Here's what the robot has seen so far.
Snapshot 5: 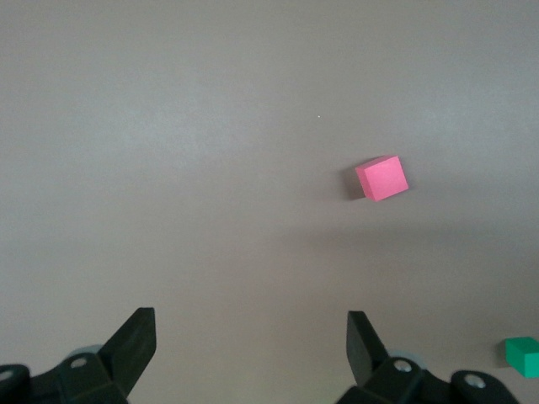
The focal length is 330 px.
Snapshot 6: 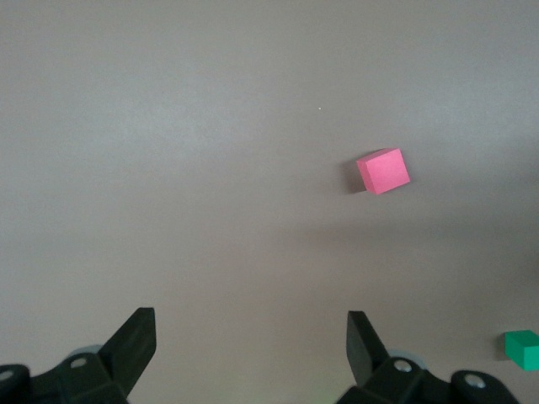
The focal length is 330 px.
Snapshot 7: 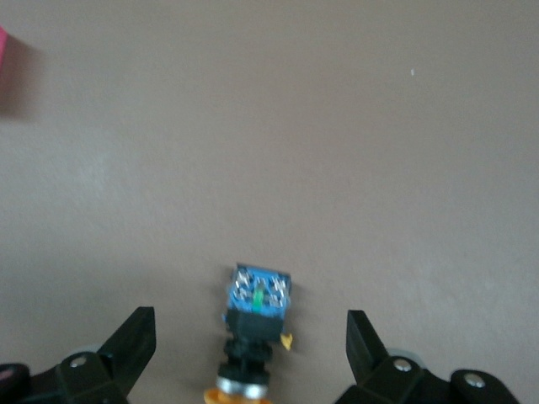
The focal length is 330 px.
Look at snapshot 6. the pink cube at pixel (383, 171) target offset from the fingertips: 0.192 m right, 0.086 m up and 0.379 m forward
